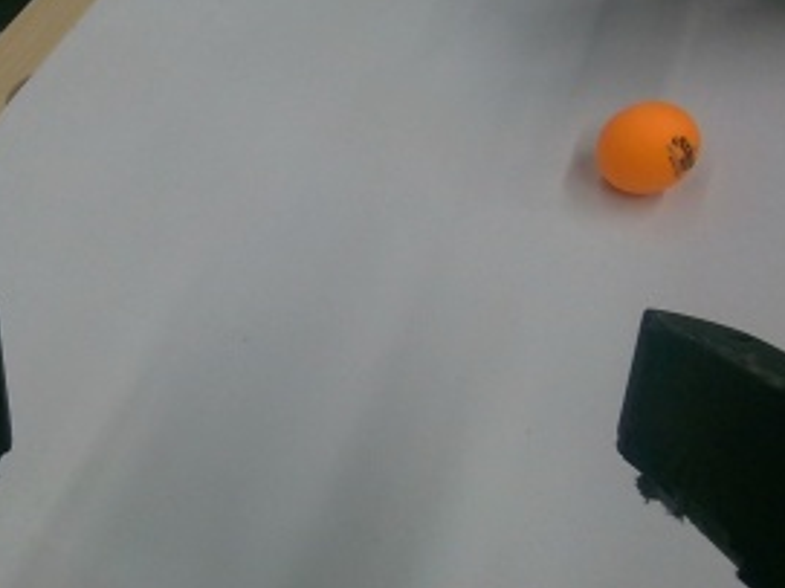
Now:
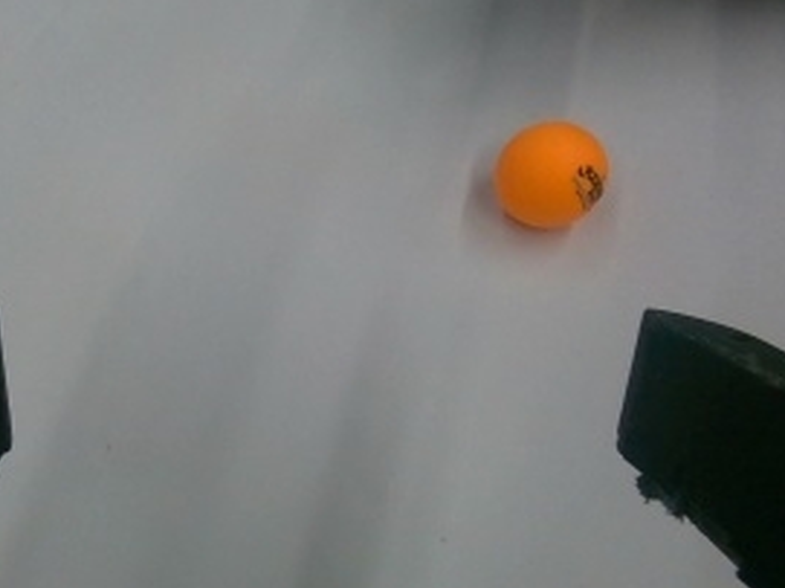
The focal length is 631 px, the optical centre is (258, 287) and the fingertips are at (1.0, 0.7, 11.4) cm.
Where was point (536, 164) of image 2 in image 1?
[633, 136]
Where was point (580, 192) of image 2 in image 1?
[673, 159]
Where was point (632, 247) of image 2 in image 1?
[717, 216]
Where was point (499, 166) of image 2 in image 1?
[600, 139]
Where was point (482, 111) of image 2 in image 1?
[587, 98]
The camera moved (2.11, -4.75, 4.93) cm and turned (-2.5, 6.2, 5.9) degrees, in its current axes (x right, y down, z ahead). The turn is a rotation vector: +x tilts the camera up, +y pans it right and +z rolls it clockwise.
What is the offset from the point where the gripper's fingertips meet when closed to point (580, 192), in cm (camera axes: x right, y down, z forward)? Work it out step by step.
Same point in image 1: (673, 159)
Lens distortion: small
With the camera's turn undone = (673, 159) rotated by (2.5, -6.2, -5.9) degrees = (570, 102)
Parallax in y = 102 - 192 = -90 px
Pixels from centre = 102 - 287 = -185 px
Depth = (focal length * move down - pixels from centre * move ahead) / parallax = (631 * (-4.75) - (-185) * 4.93) / (-90) = (-2997.25 - (-912.05)) / (-90) = -2085.2 / (-90) = 23.2 cm
Right of the camera ≈ 12.0 cm
Down from the camera ≈ -3.5 cm
From the fingertips = (right, down, depth) - fingertips = (12.0, -3.5, 23.2) - (1.0, 0.7, 11.4) = (11.0, -4.2, 11.8) cm
Would closing now pinch that exact spot? no
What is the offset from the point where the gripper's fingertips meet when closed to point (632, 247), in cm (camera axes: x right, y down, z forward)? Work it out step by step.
Same point in image 1: (717, 216)
Lens distortion: small
With the camera's turn undone = (717, 216) rotated by (2.5, -6.2, -5.9) degrees = (613, 153)
Parallax in y = 153 - 247 = -94 px
Pixels from centre = 153 - 287 = -134 px
Depth = (focal length * move down - pixels from centre * move ahead) / parallax = (631 * (-4.75) - (-134) * 4.93) / (-94) = (-2997.25 - (-660.62)) / (-94) = -2336.63 / (-94) = 24.9 cm
Right of the camera = (x - centre x) * depth / focal length = (632 - 258) * 24.9 / 631 = 14.8 cm
Down from the camera = (y - centre y) * depth / focal length = (247 - 287) * 24.9 / 631 = -1.6 cm
From the fingertips = (right, down, depth) - fingertips = (14.8, -1.6, 24.9) - (1.0, 0.7, 11.4) = (13.8, -2.3, 13.5) cm
Would closing now pinch that exact spot? no
